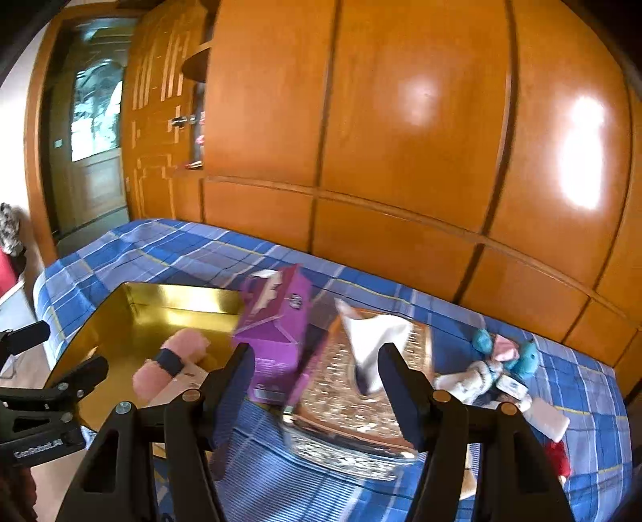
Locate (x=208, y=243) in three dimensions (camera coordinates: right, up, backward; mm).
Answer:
(-286, 100, -613)

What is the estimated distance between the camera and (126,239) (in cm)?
61.1

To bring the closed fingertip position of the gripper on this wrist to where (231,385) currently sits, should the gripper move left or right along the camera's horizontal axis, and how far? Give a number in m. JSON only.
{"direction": "left", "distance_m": 0.033}

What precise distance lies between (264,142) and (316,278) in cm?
35.6

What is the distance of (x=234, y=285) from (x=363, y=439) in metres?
0.386

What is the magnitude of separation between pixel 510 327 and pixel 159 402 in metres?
0.673

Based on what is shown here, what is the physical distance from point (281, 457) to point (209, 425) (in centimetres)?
21.5

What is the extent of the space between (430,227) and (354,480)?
470 millimetres

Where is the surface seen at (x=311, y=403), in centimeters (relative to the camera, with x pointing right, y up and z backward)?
(-0.3, -10.0, -18.4)

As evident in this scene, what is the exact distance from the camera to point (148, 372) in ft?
0.777

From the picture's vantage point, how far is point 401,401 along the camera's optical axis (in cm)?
7.9

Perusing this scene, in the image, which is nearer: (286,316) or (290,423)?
(290,423)

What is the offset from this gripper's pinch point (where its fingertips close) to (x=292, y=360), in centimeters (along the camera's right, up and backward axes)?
(-2.2, -3.8, -9.1)

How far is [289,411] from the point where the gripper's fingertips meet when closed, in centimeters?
9.2

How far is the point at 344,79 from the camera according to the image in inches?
15.15

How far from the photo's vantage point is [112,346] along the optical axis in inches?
11.65

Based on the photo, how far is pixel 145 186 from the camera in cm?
133.4

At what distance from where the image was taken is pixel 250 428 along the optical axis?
0.240 meters

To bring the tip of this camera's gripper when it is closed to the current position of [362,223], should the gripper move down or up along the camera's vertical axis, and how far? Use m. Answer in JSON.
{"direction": "up", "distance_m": 0.164}

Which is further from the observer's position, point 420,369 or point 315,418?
point 420,369

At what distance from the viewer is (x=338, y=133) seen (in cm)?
45.4

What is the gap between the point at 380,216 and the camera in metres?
0.507

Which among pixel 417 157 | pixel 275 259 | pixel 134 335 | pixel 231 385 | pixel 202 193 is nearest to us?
pixel 231 385

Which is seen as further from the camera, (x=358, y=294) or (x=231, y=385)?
(x=358, y=294)

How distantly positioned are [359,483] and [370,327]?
0.566ft

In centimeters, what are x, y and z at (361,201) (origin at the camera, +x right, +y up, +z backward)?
(10.0, 17.1, -51.0)

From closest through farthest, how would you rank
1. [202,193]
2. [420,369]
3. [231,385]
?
[231,385] → [420,369] → [202,193]
